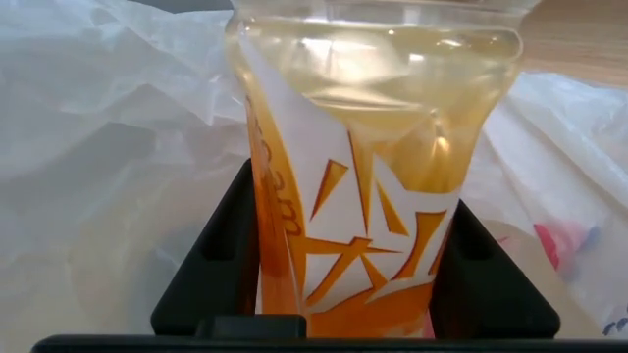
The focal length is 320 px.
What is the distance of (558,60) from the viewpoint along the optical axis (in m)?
0.29

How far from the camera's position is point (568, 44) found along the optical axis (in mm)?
279

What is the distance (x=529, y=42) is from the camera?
29.1 centimetres

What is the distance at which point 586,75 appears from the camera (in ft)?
0.94

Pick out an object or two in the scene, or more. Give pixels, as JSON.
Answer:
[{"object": "bag", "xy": [98, 147]}, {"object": "bottle", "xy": [373, 196]}]
